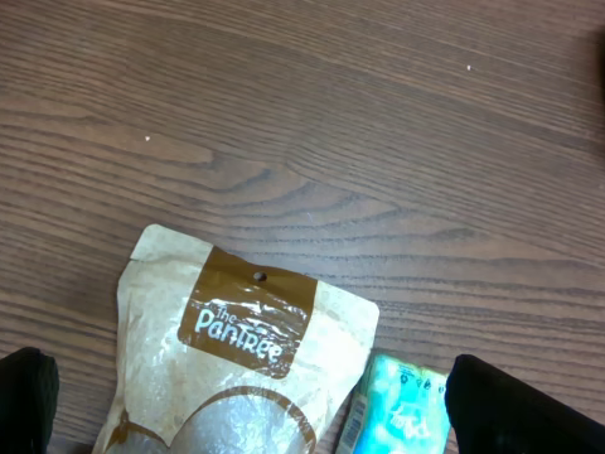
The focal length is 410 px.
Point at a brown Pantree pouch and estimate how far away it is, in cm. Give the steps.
Position in the image: (245, 338)
Endpoints: (118, 338), (361, 375)
Span in the image = sqrt((361 - 118)^2 + (375 - 338)^2) = 246 px
True span: about 14.2 cm
Distance from the camera = focal length * true span / span in the image = 410 * 14.2 / 246 = 23.7 cm
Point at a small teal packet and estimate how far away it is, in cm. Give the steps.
Position in the image: (396, 424)
Endpoints: (352, 402), (447, 431)
Span in the image = sqrt((447 - 352)^2 + (431 - 402)^2) = 99 px
True span: about 5.5 cm
Distance from the camera = focal length * true span / span in the image = 410 * 5.5 / 99 = 22.8 cm
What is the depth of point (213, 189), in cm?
26.8
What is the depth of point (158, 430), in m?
0.207
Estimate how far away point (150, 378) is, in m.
0.214
